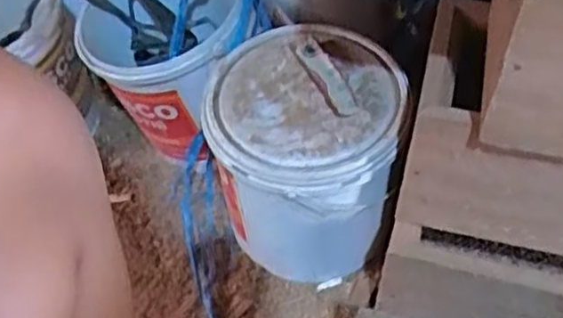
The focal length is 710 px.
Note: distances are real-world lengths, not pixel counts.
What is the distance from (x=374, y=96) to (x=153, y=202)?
0.309 m

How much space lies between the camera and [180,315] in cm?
69.4

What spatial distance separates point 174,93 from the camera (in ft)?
2.209

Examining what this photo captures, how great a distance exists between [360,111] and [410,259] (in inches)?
5.03

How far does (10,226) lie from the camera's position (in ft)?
1.003

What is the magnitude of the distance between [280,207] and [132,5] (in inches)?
11.88

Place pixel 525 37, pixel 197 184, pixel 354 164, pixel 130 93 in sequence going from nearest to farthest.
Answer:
pixel 525 37, pixel 354 164, pixel 130 93, pixel 197 184

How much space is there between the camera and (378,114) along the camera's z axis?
0.573m

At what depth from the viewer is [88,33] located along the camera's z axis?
0.744 m

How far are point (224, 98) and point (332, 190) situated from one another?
0.399ft

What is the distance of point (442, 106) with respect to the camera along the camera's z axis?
19.51 inches

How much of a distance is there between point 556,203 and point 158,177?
0.431 m

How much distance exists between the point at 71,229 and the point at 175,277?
0.413 metres

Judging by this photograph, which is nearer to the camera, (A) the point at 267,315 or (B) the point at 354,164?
(B) the point at 354,164

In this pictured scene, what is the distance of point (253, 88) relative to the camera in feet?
1.966

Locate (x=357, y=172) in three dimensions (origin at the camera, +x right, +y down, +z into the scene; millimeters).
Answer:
(60, 10, 552)

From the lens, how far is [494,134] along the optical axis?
46.1 centimetres

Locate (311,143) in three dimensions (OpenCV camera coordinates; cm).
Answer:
(2.4, -1.2, 56.1)

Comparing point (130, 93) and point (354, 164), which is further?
point (130, 93)

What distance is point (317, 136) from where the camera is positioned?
563mm

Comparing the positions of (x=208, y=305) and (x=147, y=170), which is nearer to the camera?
(x=208, y=305)

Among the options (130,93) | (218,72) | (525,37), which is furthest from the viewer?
(130,93)

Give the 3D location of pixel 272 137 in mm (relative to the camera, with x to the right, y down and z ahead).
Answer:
(-7, -17, 573)
